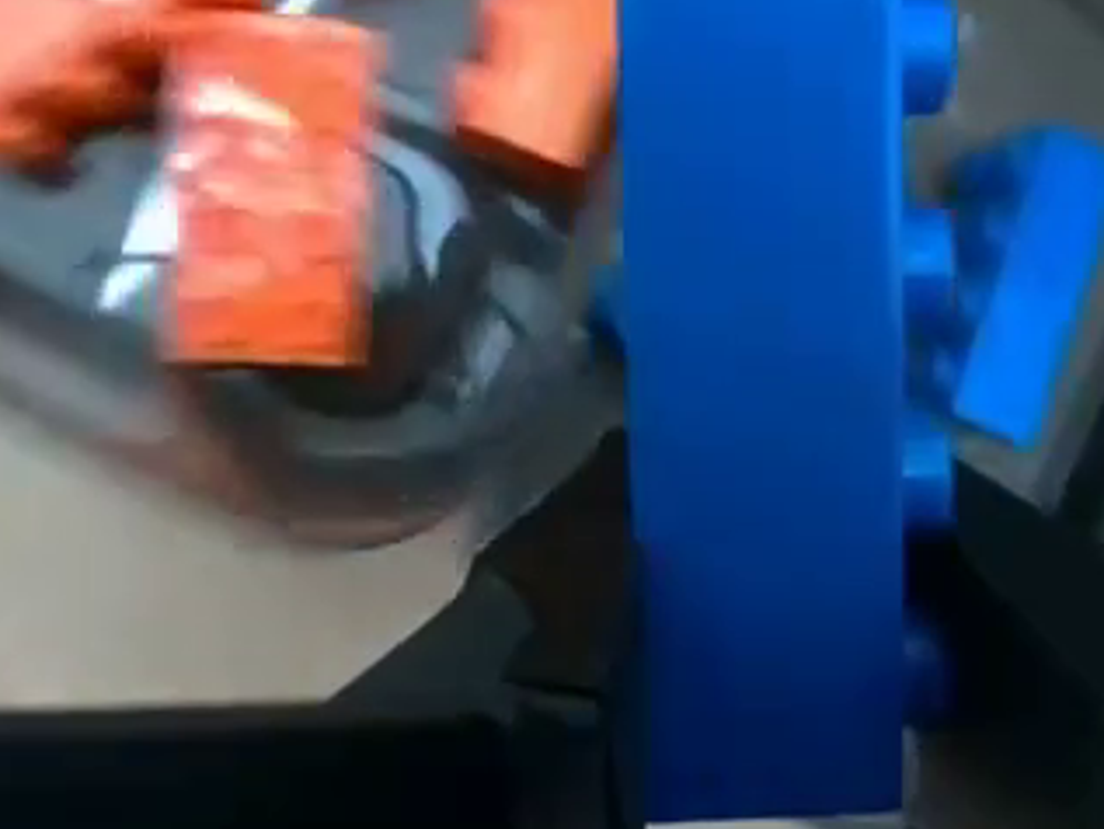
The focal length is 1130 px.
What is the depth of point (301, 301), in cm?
20.6
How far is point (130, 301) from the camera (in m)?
0.221
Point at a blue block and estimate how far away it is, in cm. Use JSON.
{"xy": [760, 363], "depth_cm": 8.1}
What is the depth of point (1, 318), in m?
0.218
